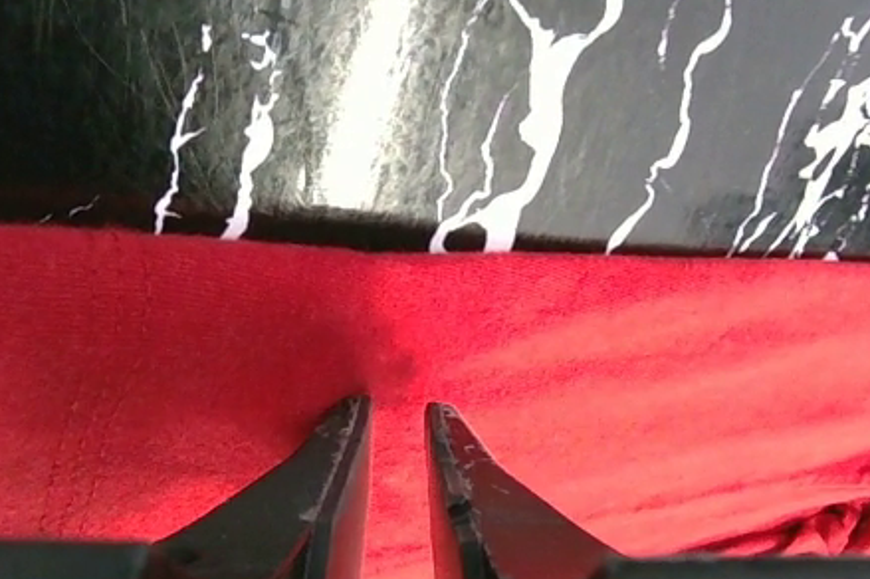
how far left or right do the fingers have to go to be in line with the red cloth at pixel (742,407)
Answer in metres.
right by 0.105m
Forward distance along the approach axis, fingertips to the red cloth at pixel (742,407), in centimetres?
4.9cm
